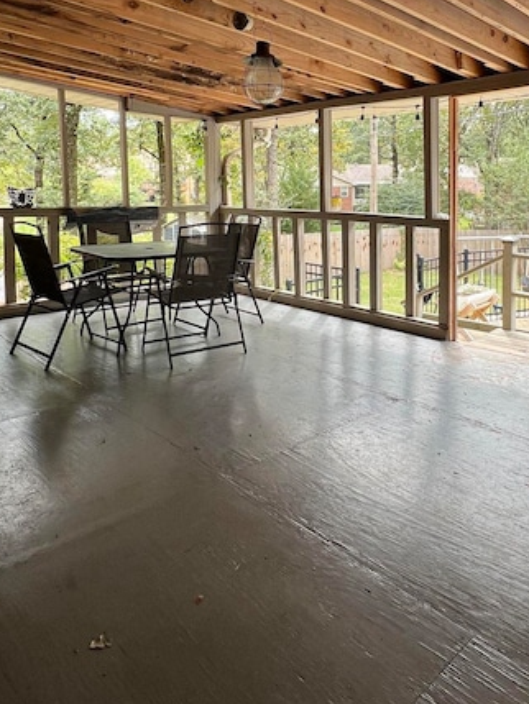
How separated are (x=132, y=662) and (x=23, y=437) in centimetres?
179

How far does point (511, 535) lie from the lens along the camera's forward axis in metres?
2.22

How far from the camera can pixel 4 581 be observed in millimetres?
2284

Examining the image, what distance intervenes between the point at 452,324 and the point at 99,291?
3153mm

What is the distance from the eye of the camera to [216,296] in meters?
4.54

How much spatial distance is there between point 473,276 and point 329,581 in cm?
808

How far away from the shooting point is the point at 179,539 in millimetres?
2396

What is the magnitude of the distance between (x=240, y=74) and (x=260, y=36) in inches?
56.3

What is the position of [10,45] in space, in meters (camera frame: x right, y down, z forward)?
(-2.30, -2.82, 4.70)

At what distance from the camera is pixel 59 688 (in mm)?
1842

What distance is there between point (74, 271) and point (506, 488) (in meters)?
5.02

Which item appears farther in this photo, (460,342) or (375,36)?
(460,342)

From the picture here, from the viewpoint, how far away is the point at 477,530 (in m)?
2.27

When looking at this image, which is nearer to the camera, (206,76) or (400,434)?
(400,434)

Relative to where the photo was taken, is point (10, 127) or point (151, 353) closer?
point (151, 353)

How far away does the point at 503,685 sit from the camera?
166cm

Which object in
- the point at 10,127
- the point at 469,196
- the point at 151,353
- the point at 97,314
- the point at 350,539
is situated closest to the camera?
the point at 350,539

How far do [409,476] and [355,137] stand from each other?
12.9m

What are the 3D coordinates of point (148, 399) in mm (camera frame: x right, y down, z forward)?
(-706, 230, 3778)

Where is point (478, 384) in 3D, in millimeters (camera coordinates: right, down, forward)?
(1519, 196, 3749)

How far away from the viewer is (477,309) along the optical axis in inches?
302

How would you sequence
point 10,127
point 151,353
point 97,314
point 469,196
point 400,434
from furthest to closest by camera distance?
point 469,196 > point 10,127 > point 97,314 > point 151,353 > point 400,434

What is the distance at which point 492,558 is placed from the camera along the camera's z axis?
83.6 inches
